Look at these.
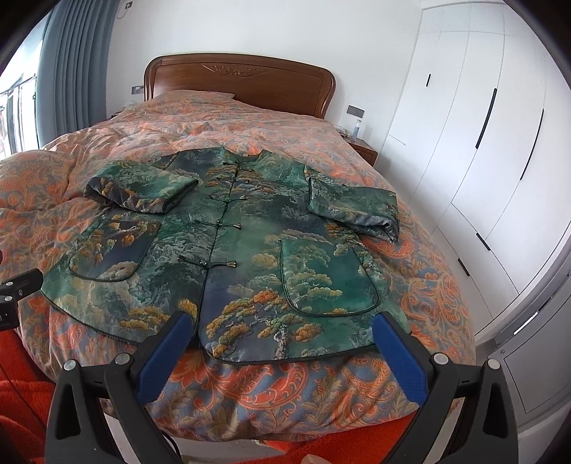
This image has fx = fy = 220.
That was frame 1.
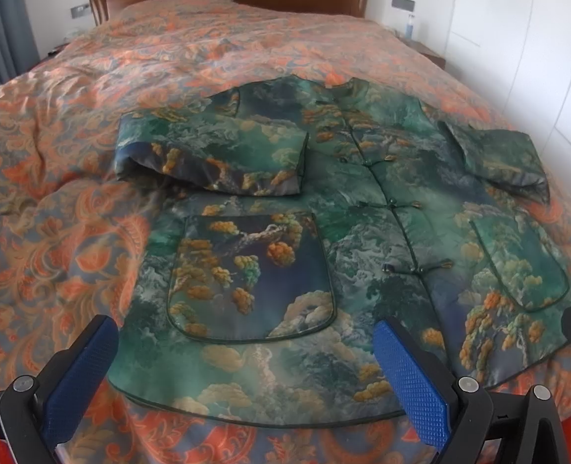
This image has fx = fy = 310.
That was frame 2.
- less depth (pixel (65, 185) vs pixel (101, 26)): pixel (65, 185)
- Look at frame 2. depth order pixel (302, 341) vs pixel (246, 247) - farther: pixel (246, 247)
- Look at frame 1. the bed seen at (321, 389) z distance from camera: 20.9 centimeters
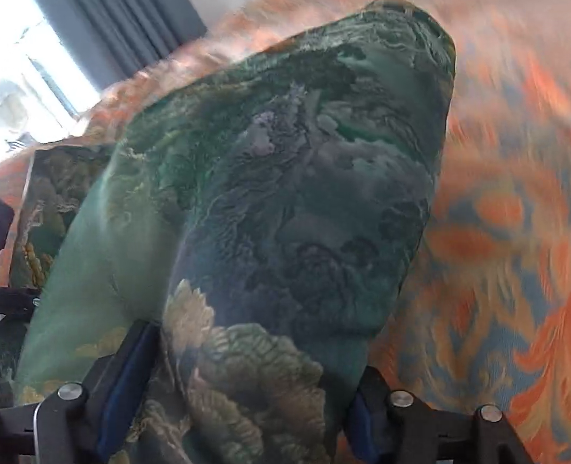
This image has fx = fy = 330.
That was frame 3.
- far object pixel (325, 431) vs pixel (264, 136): pixel (264, 136)
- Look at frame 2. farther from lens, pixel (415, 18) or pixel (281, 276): pixel (415, 18)
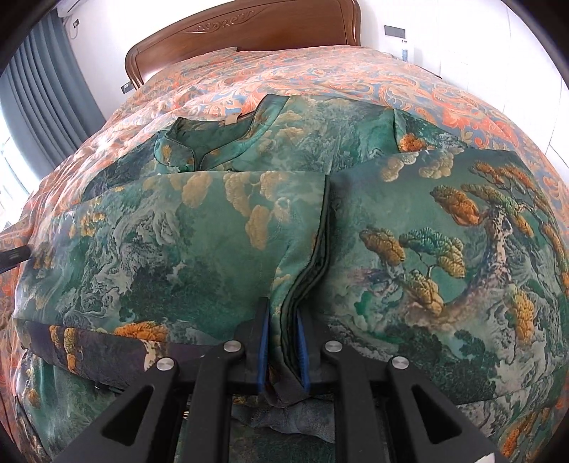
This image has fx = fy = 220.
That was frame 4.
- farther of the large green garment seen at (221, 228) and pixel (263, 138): pixel (263, 138)
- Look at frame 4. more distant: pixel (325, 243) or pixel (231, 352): pixel (325, 243)
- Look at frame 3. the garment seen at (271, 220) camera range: 8.4 centimeters
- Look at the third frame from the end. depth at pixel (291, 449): 18.8 centimeters
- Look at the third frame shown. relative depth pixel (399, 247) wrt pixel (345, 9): -62.4 centimeters
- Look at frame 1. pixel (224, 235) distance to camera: 34.0 centimeters
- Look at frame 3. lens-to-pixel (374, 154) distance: 9.2 centimeters
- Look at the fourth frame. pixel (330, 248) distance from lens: 11.3 centimeters
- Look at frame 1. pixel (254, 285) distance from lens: 27.7 centimeters
